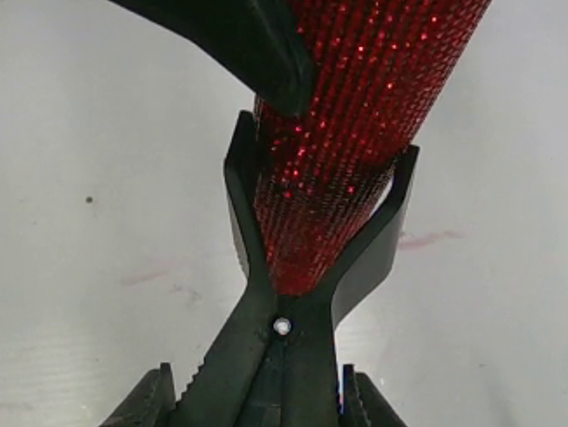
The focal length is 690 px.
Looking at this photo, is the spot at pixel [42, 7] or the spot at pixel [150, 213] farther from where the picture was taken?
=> The spot at pixel [42, 7].
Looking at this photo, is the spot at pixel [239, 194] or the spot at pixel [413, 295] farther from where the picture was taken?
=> The spot at pixel [413, 295].
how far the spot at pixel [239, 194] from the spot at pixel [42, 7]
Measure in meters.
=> I get 0.489m.
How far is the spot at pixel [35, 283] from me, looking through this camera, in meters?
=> Maybe 0.470m.
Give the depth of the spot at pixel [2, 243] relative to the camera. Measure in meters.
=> About 0.483m from the camera.
